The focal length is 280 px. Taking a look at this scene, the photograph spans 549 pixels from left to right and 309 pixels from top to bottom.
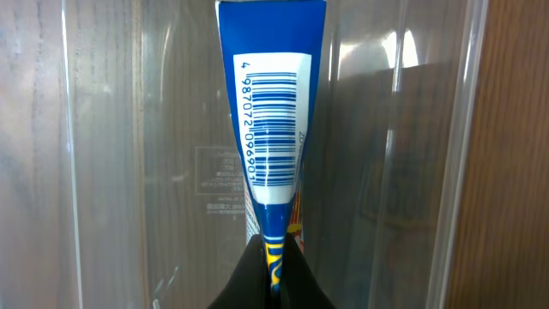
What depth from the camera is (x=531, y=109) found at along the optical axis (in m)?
0.206

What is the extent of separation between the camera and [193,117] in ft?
0.543

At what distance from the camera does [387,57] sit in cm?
18.1

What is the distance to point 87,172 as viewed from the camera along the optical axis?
0.160m

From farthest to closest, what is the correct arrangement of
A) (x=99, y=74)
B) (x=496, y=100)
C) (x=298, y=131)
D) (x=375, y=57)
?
(x=496, y=100) > (x=375, y=57) > (x=99, y=74) > (x=298, y=131)

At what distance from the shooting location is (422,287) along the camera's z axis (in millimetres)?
213

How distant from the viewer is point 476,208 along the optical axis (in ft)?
0.692

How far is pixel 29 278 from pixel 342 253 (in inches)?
7.74

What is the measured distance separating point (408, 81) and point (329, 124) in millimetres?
62

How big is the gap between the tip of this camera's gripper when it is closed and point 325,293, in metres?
0.129

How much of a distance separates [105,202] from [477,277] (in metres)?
0.279

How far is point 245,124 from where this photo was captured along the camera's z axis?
75 millimetres

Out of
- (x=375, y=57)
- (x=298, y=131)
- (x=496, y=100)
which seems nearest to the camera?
(x=298, y=131)

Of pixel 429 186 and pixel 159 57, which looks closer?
pixel 159 57

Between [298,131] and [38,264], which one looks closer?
[298,131]

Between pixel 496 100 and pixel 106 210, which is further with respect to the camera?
pixel 496 100

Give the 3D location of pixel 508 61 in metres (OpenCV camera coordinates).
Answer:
(0.168, -0.065, 0.196)

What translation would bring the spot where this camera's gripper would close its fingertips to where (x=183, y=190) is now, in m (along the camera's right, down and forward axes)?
(-0.054, -0.012, 0.076)

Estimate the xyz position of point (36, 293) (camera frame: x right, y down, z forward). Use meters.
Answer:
(-0.141, 0.084, 0.165)

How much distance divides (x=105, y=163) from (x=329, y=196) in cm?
14.0

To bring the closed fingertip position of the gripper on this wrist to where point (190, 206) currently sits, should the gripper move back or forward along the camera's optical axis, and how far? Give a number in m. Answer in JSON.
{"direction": "forward", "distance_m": 0.078}

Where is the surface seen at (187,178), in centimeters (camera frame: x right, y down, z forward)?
(-5.2, 1.5, 17.0)

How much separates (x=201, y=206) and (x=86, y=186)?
67mm

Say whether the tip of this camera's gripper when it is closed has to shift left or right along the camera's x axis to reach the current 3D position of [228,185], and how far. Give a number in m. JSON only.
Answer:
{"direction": "left", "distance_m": 0.027}

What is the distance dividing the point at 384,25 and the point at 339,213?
4.98 inches

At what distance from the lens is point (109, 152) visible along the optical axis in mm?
161

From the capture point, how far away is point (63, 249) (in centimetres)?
16.4
